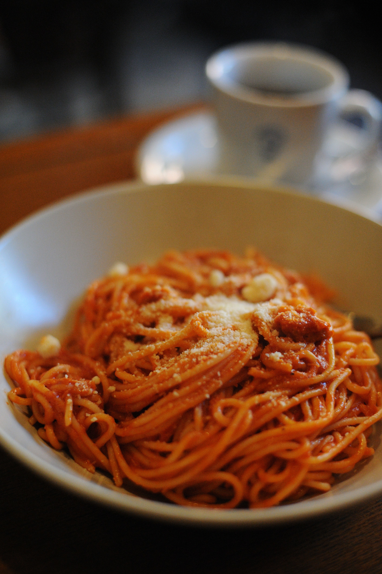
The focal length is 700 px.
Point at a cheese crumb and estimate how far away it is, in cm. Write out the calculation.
Pixel: (260, 288)
Edge pixels: (243, 297), (276, 279)
Size in the image = sqrt((276 - 243)^2 + (297 - 279)^2) = 38 px
Physical size: about 1.6 cm
Depth = focal length * physical size / size in the image = 700 * 1.6 / 38 = 29.5 cm
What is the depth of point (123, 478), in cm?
26.3
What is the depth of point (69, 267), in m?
0.338
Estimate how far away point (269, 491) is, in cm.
25.7
